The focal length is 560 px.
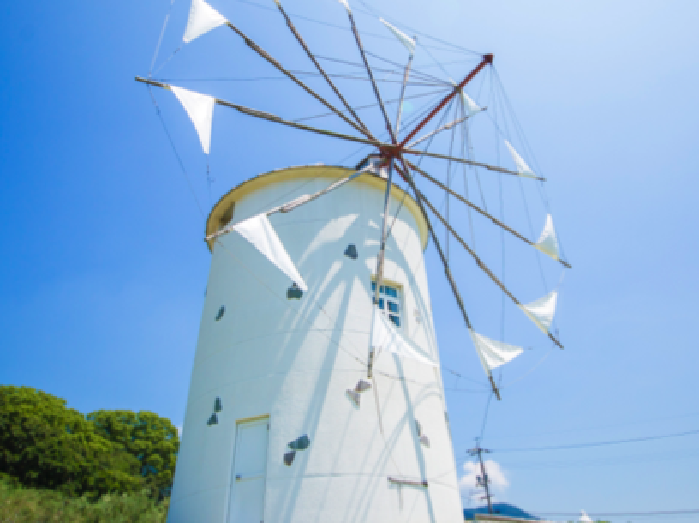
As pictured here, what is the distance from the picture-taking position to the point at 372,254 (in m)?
14.3

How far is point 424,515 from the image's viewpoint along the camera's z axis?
12.5 metres

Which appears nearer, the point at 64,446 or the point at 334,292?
the point at 334,292

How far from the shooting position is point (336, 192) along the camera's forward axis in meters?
14.5

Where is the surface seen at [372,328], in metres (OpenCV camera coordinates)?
(0.51, 1.38, 12.03)

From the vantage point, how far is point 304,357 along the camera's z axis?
1255cm

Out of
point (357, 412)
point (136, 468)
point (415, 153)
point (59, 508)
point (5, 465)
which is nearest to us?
point (357, 412)

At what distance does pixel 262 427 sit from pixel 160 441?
150 feet

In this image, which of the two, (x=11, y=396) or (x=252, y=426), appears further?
(x=11, y=396)

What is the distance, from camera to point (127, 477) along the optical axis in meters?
44.6

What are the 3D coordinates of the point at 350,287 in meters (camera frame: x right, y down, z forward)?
(0.04, 0.58, 13.51)

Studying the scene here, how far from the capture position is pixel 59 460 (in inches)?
1602

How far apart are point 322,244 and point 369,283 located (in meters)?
1.51

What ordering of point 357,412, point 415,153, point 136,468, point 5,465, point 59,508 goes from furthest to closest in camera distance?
point 136,468
point 5,465
point 59,508
point 415,153
point 357,412

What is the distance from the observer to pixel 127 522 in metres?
23.8

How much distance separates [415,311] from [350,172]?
4047 mm

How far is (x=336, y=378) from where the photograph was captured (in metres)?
12.5

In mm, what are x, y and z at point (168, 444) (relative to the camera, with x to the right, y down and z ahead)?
(-16654, 16737, 53751)

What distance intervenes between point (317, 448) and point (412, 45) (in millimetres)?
12130

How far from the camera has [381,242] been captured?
47.0 ft

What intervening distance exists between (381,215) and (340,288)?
2657 mm

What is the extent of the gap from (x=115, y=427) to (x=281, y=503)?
46496 millimetres
